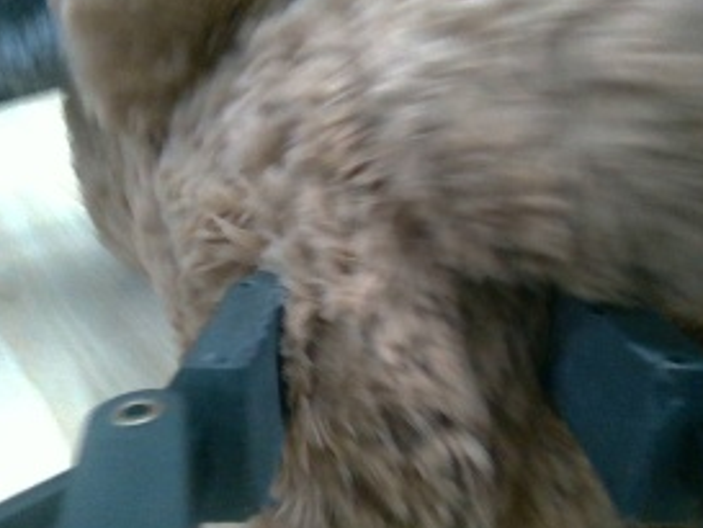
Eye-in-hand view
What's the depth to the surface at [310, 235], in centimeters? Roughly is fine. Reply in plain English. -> Along the camera's viewing axis, the surface at [310, 235] is 9 cm out.
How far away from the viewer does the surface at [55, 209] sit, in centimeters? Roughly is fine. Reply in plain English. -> The surface at [55, 209] appears at a camera distance of 32 cm.
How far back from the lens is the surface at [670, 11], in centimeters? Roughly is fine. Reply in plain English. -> The surface at [670, 11] appears at a camera distance of 7 cm.
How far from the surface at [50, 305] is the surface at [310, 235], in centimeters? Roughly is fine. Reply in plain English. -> The segment joining the surface at [310, 235] and the surface at [50, 305] has a length of 20 cm.
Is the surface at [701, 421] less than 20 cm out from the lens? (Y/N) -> Y
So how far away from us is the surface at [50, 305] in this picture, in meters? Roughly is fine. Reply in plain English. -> Looking through the camera, the surface at [50, 305] is about 0.25 m away.
